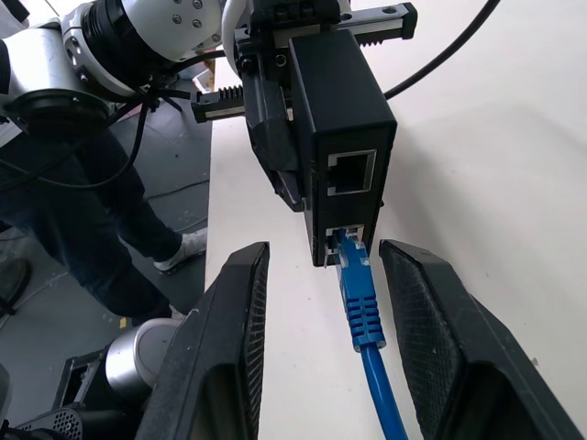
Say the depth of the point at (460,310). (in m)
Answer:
around 0.065 meters
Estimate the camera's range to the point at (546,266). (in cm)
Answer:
around 18.9 centimeters
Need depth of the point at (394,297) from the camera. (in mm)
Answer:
around 91 millimeters
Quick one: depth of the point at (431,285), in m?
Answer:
around 0.070 meters
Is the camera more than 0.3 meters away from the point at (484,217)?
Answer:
no
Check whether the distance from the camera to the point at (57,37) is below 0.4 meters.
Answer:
yes
